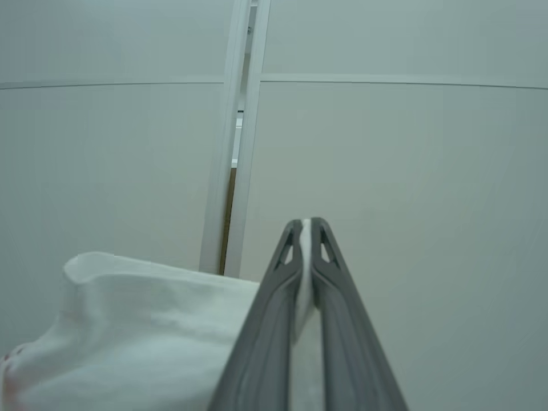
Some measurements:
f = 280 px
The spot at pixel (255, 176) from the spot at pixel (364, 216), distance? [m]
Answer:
That's roughly 0.233 meters.
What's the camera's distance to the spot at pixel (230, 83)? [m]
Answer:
It's roughly 0.639 meters from the lens.
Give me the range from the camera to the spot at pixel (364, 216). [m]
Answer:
I'd estimate 0.530 meters.
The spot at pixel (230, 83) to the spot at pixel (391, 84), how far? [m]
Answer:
Roughly 0.352 meters.
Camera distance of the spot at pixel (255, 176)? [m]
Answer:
I'd say 0.584 meters.
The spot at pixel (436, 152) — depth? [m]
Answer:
0.529 meters, roughly.
